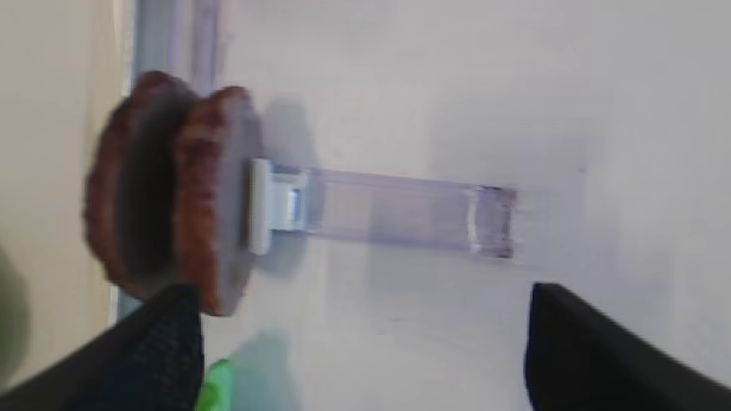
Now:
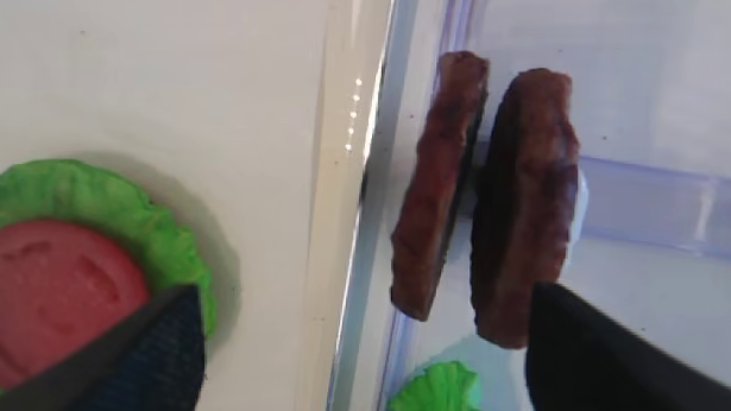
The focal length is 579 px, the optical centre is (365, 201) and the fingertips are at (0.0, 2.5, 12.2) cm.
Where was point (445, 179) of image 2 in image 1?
[112, 160]
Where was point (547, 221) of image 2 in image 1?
[193, 185]
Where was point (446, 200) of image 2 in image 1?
[113, 176]
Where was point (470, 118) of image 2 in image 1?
[139, 114]
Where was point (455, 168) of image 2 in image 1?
[123, 151]
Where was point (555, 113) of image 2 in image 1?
[212, 108]
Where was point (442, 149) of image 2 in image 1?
[112, 138]
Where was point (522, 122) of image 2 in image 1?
[189, 118]
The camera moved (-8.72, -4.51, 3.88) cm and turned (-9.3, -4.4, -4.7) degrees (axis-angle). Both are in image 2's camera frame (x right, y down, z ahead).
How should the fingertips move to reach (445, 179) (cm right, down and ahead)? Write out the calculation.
In image 1: (112, 160)
Lens distortion: small
Corrected for the turn = (112, 160) rotated by (9.3, 4.4, 4.7) degrees = (165, 47)
Parallax in x = 165 − 445 = -280 px
Pixels from centre = 165 − 365 = -200 px
Depth = (focal length × move right − pixels from centre × move ahead) ÷ parallax = (579 × (-8.72) − (-200) × 3.88) ÷ (-280) = (-5048.88 − (-776)) ÷ (-280) = -4272.88 ÷ (-280) = 15.3 cm
Right of the camera = (x − centre x) × depth ÷ focal length = (445 − 365) × 15.3 ÷ 579 = 2.1 cm
Down from the camera = (y − centre y) × depth ÷ focal length = (179 − 201) × 15.3 ÷ 579 = -0.6 cm
From the fingertips = (right, down, depth) − fingertips = (2.1, -0.6, 15.3) − (0.0, 2.5, 12.2) = (2.1, -3.1, 3.1) cm
Is that point where the fingertips would close? no
